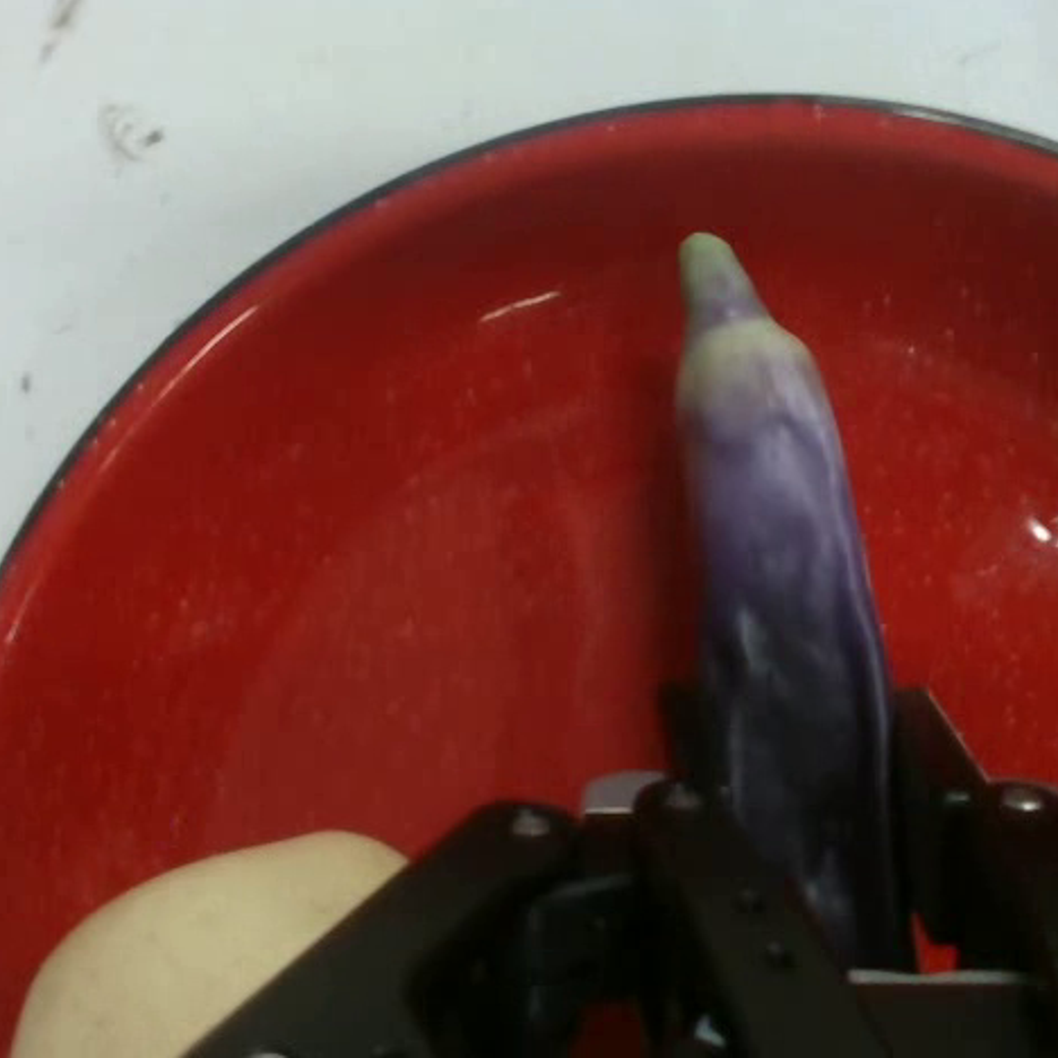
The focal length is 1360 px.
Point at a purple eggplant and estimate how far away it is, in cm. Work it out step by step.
Pixel: (790, 697)
Edge pixels: (705, 608), (872, 595)
Span in pixels = sqrt((872 - 705)^2 + (608 - 595)^2) = 168 px
Actual span ≈ 2.2 cm
Distance from the camera = focal length * actual span / span in pixels = 1360 * 2.2 / 168 = 17.8 cm
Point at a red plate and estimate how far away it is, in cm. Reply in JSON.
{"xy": [353, 573], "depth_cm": 23.9}
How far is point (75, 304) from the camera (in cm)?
26.8
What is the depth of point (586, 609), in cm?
23.1
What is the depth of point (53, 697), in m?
0.224
